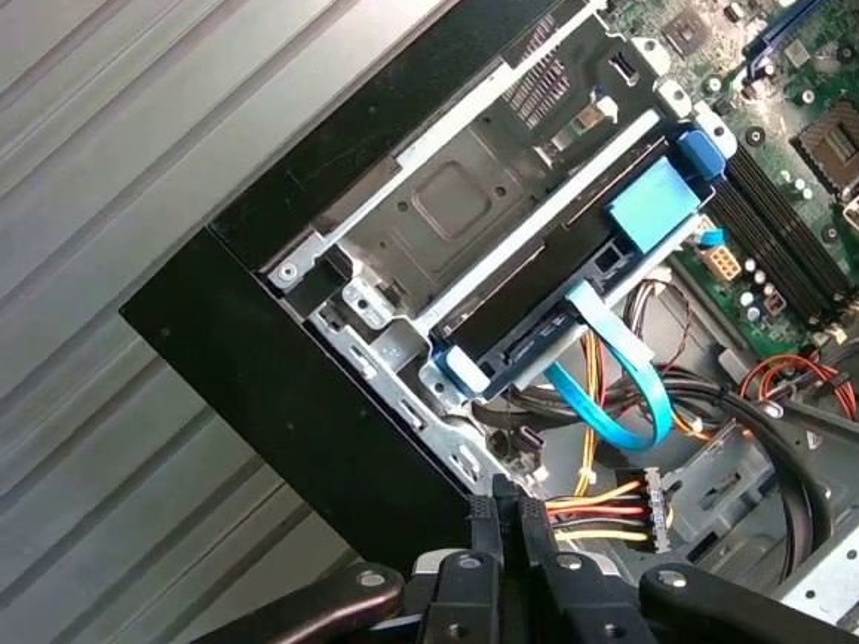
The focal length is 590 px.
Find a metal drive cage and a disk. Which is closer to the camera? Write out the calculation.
Metal drive cage: pixel (445, 215), depth ≈ 33.8 cm
Disk: pixel (552, 303), depth ≈ 19.4 cm
Depths: 19.4 < 33.8
Answer: disk
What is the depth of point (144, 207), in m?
0.33
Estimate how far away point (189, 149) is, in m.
0.33
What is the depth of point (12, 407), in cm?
32.3
